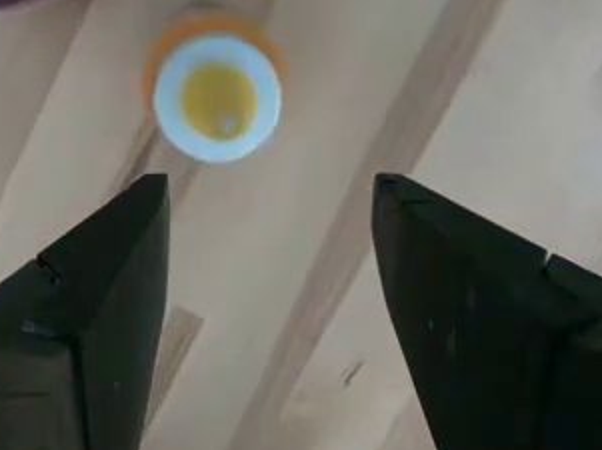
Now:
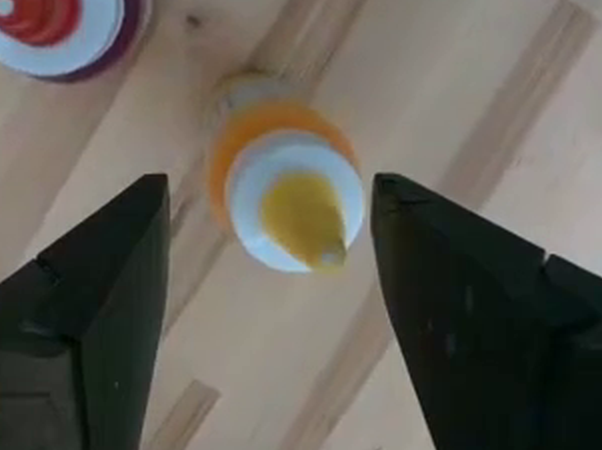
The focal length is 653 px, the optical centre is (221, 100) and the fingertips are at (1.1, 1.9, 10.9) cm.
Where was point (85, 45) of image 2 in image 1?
out of view
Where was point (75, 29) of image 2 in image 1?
out of view
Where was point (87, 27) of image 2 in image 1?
out of view
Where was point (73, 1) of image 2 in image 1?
out of view
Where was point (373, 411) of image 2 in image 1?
[352, 320]
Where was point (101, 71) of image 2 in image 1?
out of view
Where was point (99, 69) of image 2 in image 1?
out of view
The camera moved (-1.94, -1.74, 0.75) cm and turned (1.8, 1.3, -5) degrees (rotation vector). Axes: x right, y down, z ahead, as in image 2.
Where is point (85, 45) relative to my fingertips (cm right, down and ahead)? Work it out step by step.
In image 1: out of view, so can't triangulate
Estimated depth ~ 12.2 cm
Right of the camera = (x - centre x) * depth / focal length = (85 - 221) * 12.2 / 653 = -2.5 cm
Down from the camera = (y - centre y) * depth / focal length = (45 - 100) * 12.2 / 653 = -1.0 cm
From the fingertips = (right, down, depth) - fingertips = (-2.5, -1.0, 12.2) - (1.1, 1.9, 10.9) = (-3.6, -2.9, 1.3) cm
Between the fingers? no
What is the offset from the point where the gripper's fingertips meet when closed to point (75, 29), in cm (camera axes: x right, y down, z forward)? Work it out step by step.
In image 1: out of view, so can't triangulate
Estimated depth ~ 11.9 cm
Right of the camera = (x - centre x) * depth / focal length = (75 - 221) * 11.9 / 653 = -2.7 cm
Down from the camera = (y - centre y) * depth / focal length = (29 - 100) * 11.9 / 653 = -1.3 cm
From the fingertips = (right, down, depth) - fingertips = (-2.7, -1.3, 11.9) - (1.1, 1.9, 10.9) = (-3.8, -3.2, 1.0) cm
Between the fingers? no
